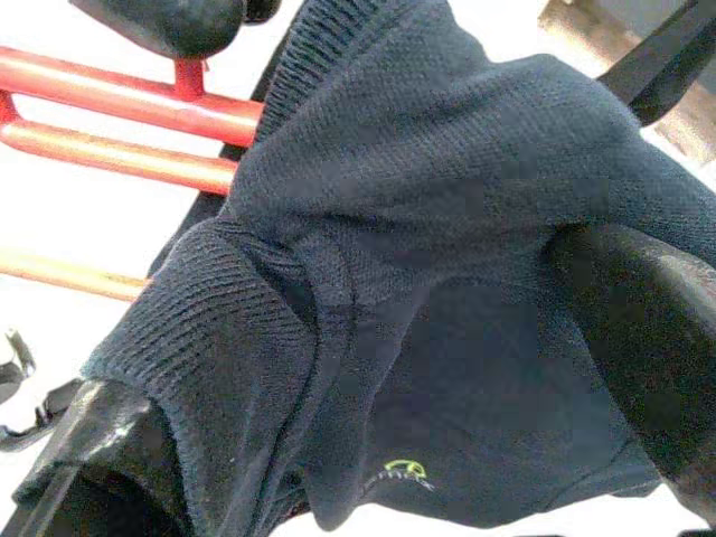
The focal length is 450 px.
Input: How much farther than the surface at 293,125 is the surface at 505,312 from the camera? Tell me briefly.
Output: 3.8 cm.
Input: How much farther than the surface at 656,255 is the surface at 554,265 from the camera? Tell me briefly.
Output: 2.5 cm.
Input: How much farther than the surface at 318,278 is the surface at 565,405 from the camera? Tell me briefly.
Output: 4.4 cm.
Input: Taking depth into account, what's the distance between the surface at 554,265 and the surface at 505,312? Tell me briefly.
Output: approx 1.9 cm
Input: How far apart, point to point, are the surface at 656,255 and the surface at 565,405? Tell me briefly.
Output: That's roughly 7.1 cm.
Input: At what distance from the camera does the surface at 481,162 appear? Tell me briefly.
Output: Depth: 7.3 cm.
